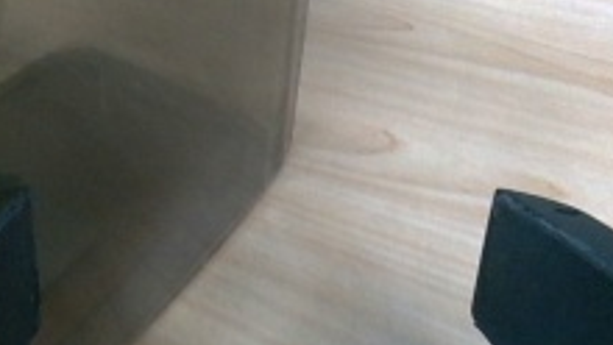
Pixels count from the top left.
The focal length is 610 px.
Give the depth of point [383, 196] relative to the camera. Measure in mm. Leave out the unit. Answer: 193
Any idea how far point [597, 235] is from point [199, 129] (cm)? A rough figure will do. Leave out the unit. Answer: 9
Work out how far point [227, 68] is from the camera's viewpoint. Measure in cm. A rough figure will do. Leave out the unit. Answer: 14
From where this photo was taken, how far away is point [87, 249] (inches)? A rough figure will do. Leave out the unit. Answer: 4
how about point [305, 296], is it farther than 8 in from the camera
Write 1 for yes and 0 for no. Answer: 0
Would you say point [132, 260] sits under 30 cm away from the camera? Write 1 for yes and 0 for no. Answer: 1
